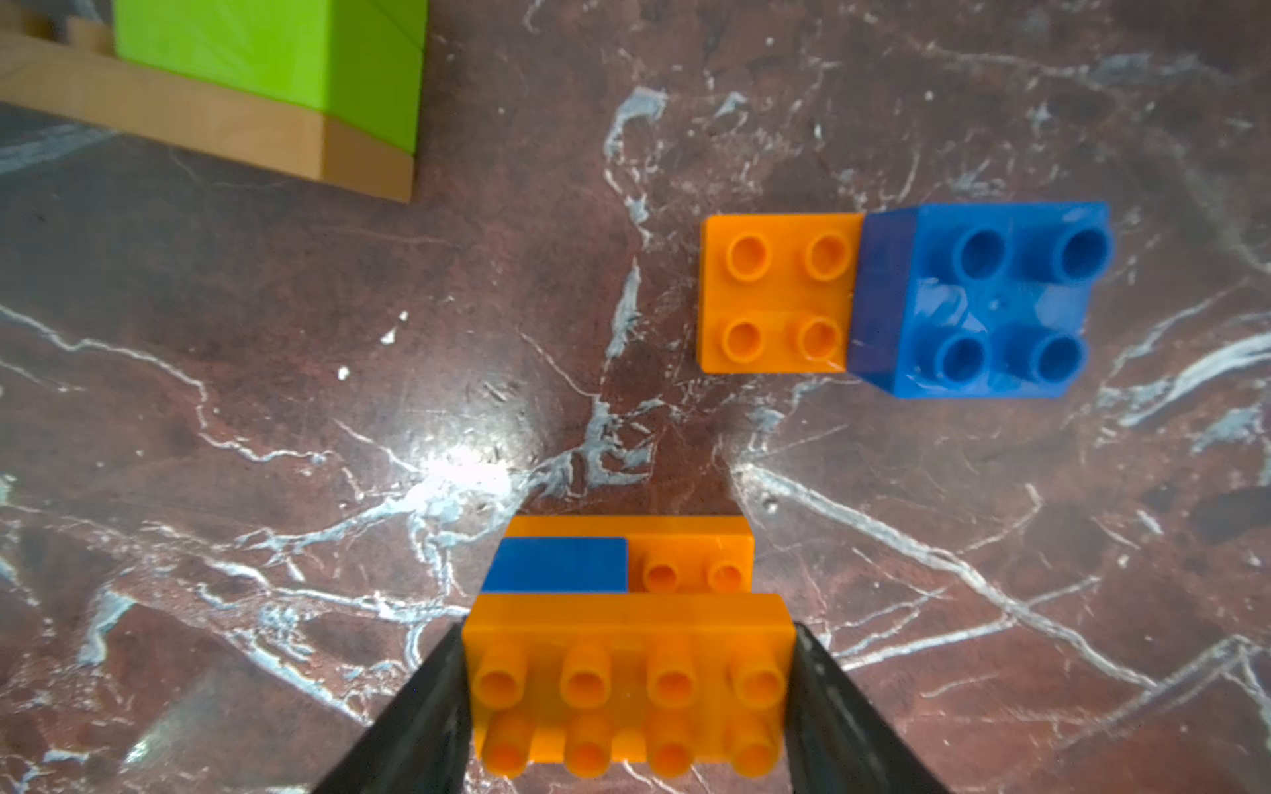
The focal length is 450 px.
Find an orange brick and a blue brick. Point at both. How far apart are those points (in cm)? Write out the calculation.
Orange brick: pixel (778, 263), depth ≈ 9.4 cm
Blue brick: pixel (973, 276), depth ≈ 7.4 cm
Difference in the image plane ≈ 2.7 cm
Depth difference = 9.4 - 7.4 = 2.0 cm
Distance = √(difference in the image plane² + depth difference²) = √(2.7² + 2.0²) = 3.4 cm
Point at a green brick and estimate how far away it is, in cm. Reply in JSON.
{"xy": [328, 56], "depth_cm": 6.8}
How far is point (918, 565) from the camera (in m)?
0.12
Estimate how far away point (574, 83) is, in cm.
9.6
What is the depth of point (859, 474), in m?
0.12
